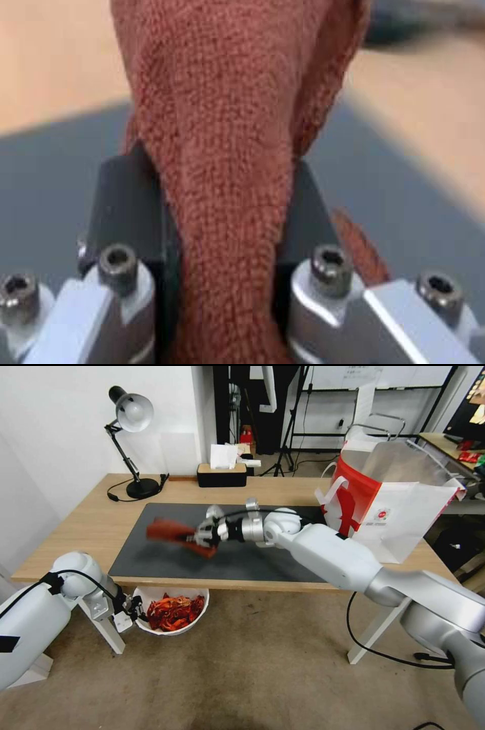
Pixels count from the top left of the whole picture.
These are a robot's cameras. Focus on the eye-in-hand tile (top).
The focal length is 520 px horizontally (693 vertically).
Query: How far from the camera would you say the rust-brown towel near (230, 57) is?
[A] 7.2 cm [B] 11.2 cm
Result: [B]
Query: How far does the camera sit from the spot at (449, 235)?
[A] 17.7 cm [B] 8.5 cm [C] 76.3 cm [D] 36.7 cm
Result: [D]
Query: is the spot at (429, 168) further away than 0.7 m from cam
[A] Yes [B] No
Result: [B]
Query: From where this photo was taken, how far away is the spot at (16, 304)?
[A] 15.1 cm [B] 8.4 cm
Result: [B]
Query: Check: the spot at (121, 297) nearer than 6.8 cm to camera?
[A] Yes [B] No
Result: [B]
